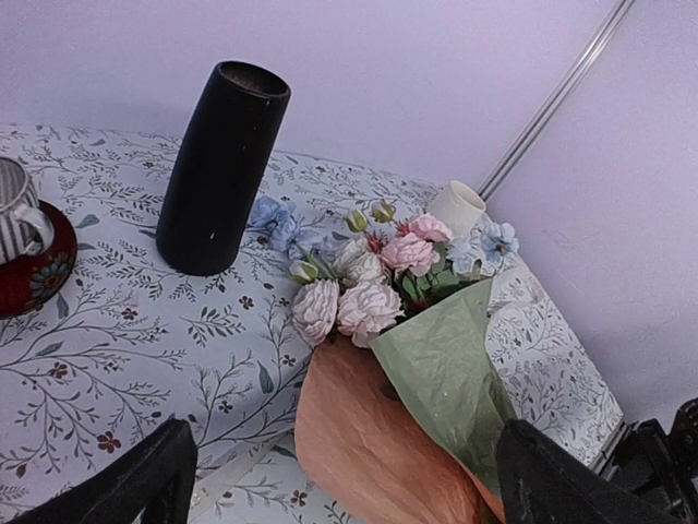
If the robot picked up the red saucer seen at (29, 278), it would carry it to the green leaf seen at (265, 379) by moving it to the right in the frame.
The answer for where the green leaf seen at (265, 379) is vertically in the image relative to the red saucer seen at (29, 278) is down.
